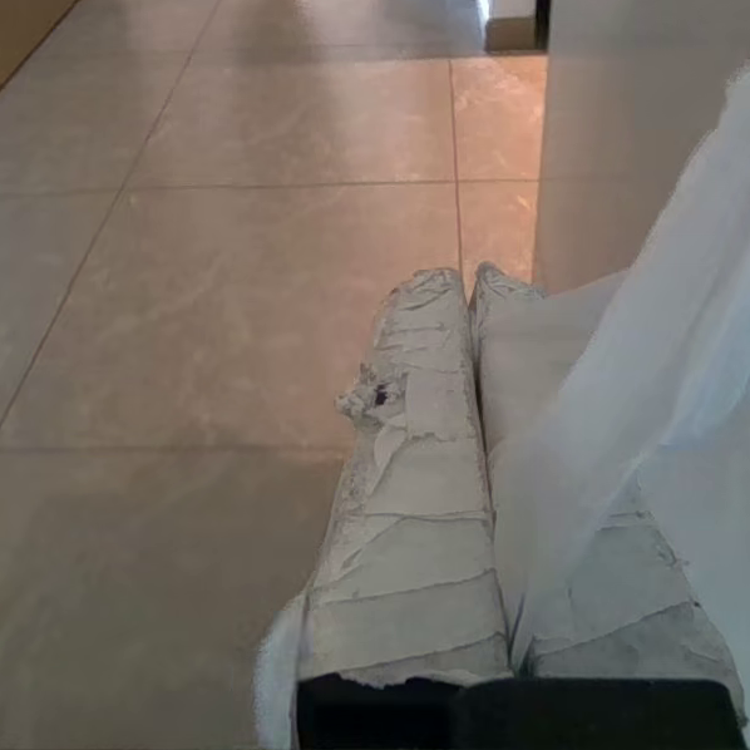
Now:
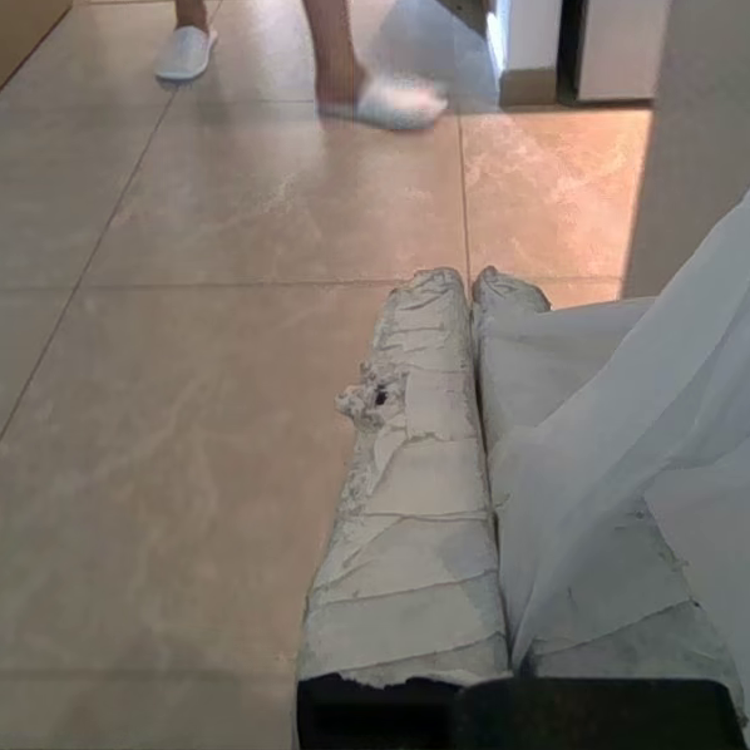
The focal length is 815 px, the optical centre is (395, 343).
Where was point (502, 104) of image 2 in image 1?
[487, 49]
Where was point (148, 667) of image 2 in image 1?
[198, 443]
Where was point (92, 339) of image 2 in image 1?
[137, 226]
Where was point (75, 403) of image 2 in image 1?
[127, 270]
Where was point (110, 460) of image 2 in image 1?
[159, 309]
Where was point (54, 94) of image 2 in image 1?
[90, 44]
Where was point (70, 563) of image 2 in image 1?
[131, 378]
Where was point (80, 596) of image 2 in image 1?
[141, 399]
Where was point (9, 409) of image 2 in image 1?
[72, 276]
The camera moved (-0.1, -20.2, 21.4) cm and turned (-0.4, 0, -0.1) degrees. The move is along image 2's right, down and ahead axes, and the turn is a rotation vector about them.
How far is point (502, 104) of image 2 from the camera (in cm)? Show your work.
Same point in image 1: (487, 49)
Lens distortion: small
Without the rotation = (487, 49) rotated by (0.4, 0, 0.1) degrees = (488, 43)
Parallax in y = 43 - 104 = -61 px
Pixels from centre = 43 - 343 = -300 px
Depth = (focal length × move down - pixels from centre × move ahead) / parallax = (815 × (-20.2) - (-300) × 21.4) / (-61) = (-16463 - (-6420)) / (-61) = -10043 / (-61) = 164.6 cm
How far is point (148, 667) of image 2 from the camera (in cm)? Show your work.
Same point in image 1: (198, 443)
Lens distortion: small
Without the rotation = (198, 443) rotated by (0.4, 0, 0.1) degrees = (198, 437)
Parallax in y = 437 - 667 = -230 px
Pixels from centre = 437 - 343 = 94 px
Depth = (focal length × move down - pixels from centre × move ahead) / parallax = (815 × (-20.2) - 94 × 21.4) / (-230) = (-16463 - 2011.6) / (-230) = -18474.6 / (-230) = 80.3 cm
